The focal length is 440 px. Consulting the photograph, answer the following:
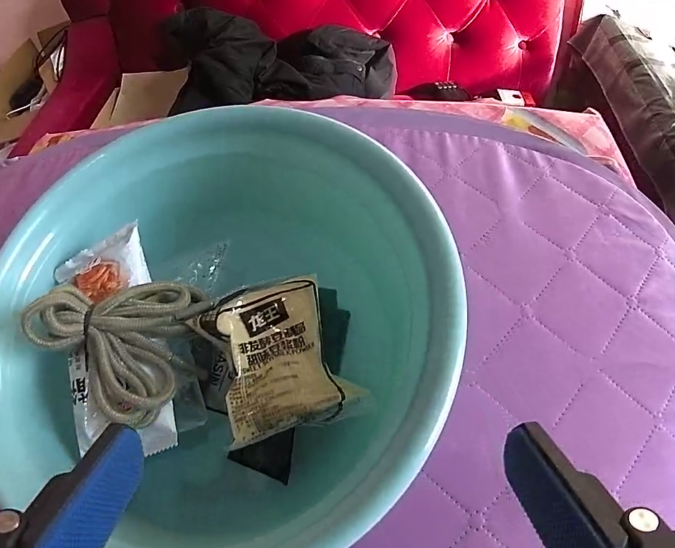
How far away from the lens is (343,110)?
1.296ft

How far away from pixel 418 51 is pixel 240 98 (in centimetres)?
43.4

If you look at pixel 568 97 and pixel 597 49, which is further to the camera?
pixel 568 97

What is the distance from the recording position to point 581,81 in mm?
1014

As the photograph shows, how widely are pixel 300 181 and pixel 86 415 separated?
7.25 inches

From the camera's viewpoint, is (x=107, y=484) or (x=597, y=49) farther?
(x=597, y=49)

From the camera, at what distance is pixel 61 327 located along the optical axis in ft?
0.611

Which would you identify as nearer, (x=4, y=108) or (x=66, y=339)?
(x=66, y=339)

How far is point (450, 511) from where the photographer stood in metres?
0.209

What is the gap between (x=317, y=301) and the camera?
0.749 feet

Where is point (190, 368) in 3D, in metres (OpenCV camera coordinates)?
(-0.079, 0.050, 0.224)

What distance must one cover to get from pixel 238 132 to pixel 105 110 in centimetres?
86.9

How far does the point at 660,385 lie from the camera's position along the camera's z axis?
224 mm

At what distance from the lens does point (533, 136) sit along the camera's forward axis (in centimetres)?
35.5

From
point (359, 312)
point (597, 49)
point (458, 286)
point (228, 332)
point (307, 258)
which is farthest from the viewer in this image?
point (597, 49)

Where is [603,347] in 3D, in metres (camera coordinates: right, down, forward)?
(0.173, 0.045, 0.245)

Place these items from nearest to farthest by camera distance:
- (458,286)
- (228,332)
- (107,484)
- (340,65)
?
(107,484), (458,286), (228,332), (340,65)

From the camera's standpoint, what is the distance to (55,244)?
0.244 m

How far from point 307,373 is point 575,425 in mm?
161

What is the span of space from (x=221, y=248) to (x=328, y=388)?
10.7 centimetres

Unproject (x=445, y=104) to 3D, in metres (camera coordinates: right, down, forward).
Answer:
(0.111, -0.174, 0.421)

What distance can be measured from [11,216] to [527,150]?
500 millimetres

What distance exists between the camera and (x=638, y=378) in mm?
230
